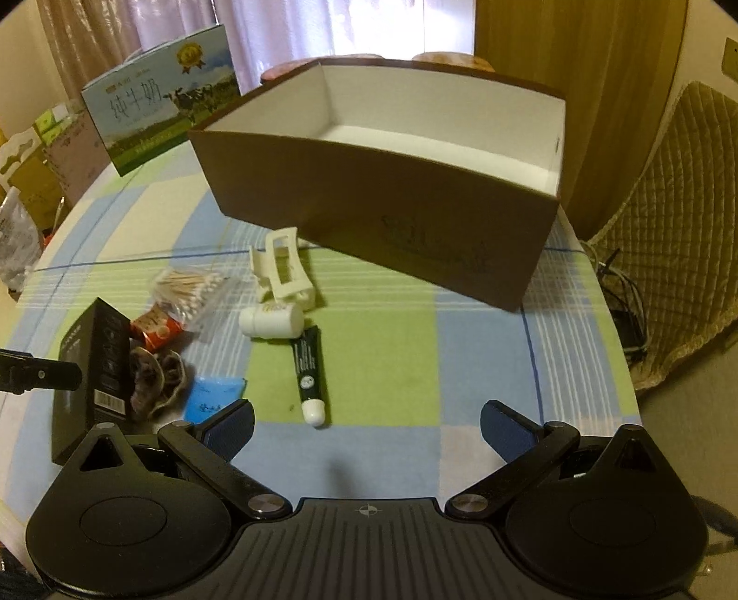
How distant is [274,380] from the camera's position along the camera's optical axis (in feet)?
0.83

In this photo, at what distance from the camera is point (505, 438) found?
0.353ft

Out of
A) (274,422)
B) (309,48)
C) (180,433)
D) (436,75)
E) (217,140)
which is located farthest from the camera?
(309,48)

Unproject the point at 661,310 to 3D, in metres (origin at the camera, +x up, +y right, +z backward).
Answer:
(-0.010, 0.625, -0.549)

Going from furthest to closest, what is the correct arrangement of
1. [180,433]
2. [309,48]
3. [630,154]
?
[309,48] > [630,154] > [180,433]

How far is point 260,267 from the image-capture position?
0.29 meters

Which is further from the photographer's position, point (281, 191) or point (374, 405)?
point (281, 191)

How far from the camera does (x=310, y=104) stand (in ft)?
1.45

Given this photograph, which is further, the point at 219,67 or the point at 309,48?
the point at 309,48

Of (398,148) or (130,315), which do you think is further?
(398,148)

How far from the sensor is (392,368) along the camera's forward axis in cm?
25.3

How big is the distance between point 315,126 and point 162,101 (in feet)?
0.98

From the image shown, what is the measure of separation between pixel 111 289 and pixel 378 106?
0.42m

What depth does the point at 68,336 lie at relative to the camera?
0.23 metres

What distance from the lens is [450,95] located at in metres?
0.38

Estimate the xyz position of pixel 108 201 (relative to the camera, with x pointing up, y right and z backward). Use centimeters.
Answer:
(18.0, -45.1, -46.4)

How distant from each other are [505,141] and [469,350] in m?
0.29

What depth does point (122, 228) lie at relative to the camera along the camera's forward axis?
16.00 inches

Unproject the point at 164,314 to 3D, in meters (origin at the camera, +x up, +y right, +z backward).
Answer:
(-0.010, -0.183, -0.274)

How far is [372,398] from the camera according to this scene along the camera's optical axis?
0.784 feet

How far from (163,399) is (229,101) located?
1.848 ft

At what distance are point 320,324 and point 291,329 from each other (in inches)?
1.28

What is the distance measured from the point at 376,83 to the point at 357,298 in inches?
12.49
